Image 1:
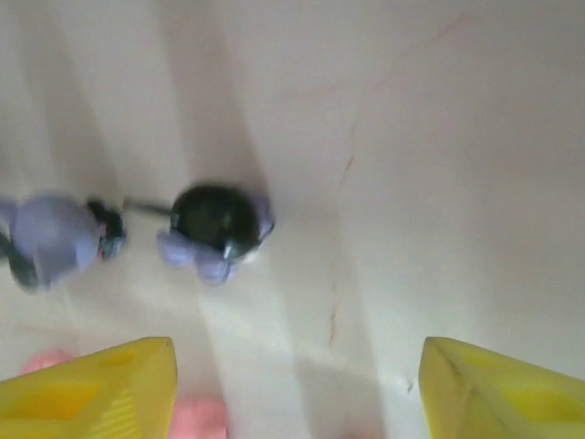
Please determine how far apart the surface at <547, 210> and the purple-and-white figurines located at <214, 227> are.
13.9 cm
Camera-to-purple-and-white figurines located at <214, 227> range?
16.4 cm
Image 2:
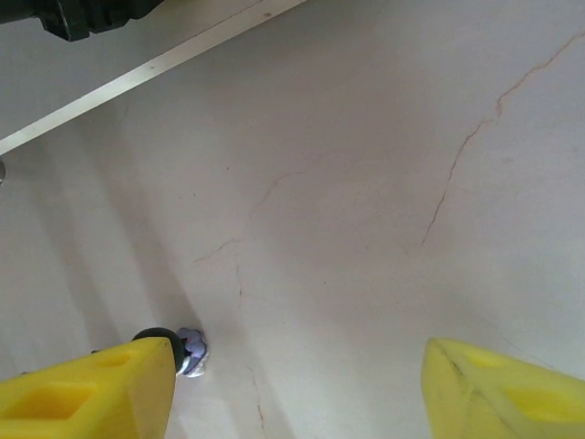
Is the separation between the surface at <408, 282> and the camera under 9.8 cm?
nope
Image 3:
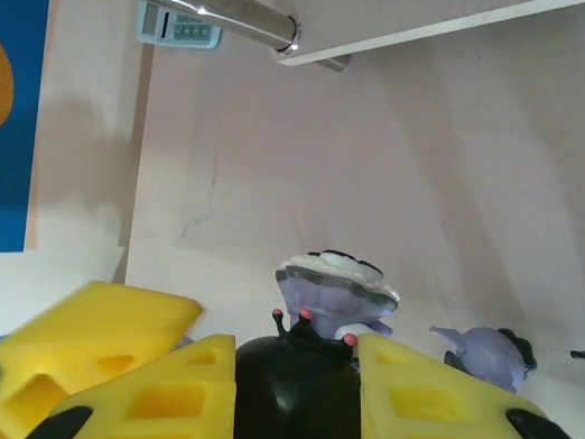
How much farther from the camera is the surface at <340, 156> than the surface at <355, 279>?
28.4 cm
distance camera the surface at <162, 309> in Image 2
32.2 cm
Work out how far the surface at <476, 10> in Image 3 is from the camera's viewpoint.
23.2 cm
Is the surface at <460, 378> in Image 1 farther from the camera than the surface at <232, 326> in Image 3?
nope
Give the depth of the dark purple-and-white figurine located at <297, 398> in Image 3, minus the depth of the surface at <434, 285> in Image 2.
-15.6 cm
